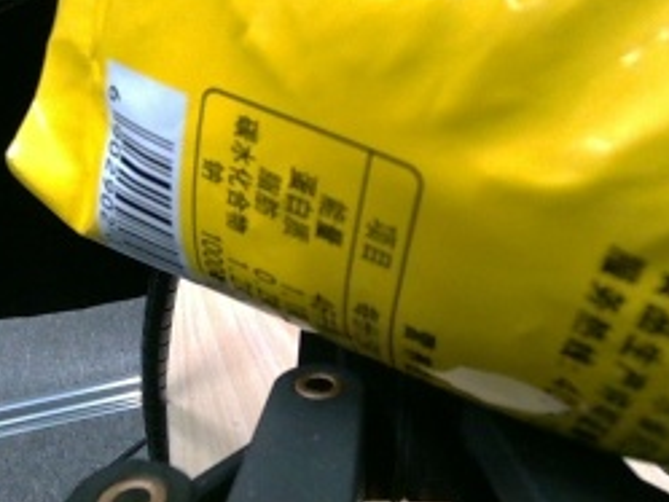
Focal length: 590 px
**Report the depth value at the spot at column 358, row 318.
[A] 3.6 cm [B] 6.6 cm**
B

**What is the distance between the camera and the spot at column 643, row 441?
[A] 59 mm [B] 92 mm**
A

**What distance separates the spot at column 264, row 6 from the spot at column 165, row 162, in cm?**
2.1 cm

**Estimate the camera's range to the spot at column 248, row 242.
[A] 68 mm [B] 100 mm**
A

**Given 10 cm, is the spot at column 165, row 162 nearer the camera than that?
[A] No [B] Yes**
B

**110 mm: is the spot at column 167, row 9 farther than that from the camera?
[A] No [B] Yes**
A

